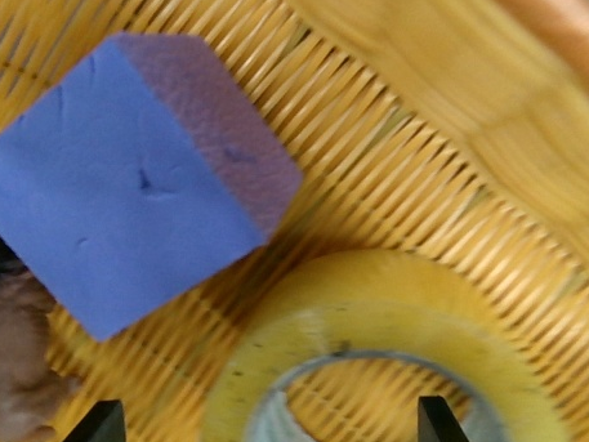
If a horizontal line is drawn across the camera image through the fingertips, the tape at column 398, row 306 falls above it.
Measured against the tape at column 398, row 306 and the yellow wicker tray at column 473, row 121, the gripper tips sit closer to the tape.
